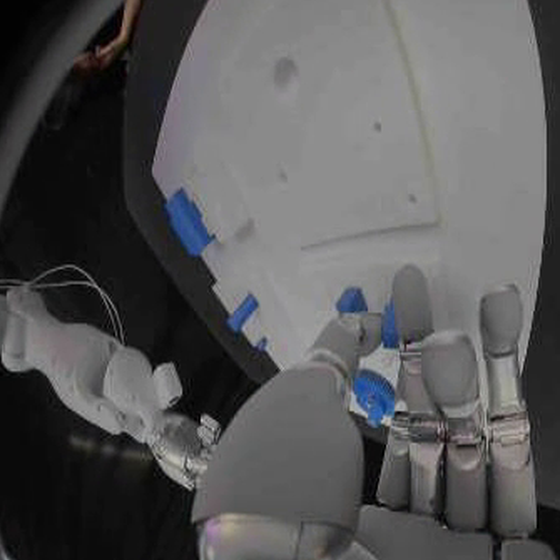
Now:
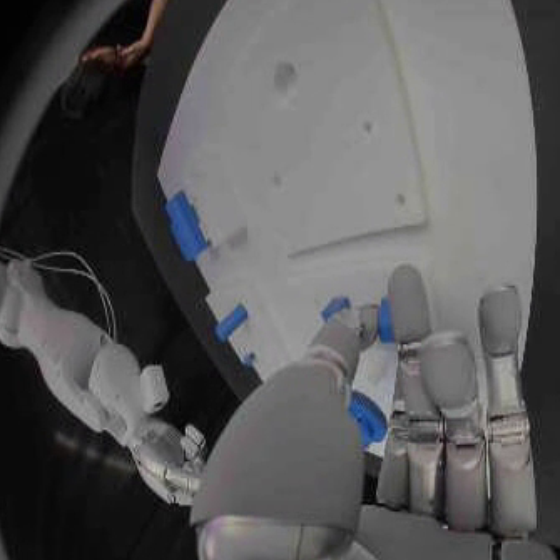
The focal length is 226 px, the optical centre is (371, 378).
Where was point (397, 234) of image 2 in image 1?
[408, 230]
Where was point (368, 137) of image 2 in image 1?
[378, 136]
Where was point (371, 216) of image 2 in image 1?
[383, 214]
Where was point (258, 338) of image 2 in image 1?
[270, 324]
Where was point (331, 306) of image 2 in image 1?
[344, 297]
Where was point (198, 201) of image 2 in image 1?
[199, 197]
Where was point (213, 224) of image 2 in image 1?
[217, 219]
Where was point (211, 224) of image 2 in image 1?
[215, 219]
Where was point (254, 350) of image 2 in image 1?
[267, 334]
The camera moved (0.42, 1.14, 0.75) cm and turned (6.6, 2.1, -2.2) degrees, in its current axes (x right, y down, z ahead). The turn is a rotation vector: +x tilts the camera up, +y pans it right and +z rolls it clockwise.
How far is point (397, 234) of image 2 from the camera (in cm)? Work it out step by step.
Match in image 1: (408, 230)
Lens distortion: too large to triangulate
Depth ≈ 11.1 cm
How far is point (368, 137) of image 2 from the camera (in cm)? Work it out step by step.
Match in image 1: (378, 136)
Lens distortion: small
Without the rotation = (378, 136) rotated by (-6.6, -2.1, 2.2) degrees = (377, 186)
Shift in y = 186 − 137 = 49 px
Pixels from centre = 186 − 378 = -192 px
Depth = (focal length × move down − pixels from centre × move ahead) / shift = (226 × 1.14 − (-192) × 0.75) / 49 = (257.64 − (-144)) / 49 = 401.64 / 49 = 8.2 cm
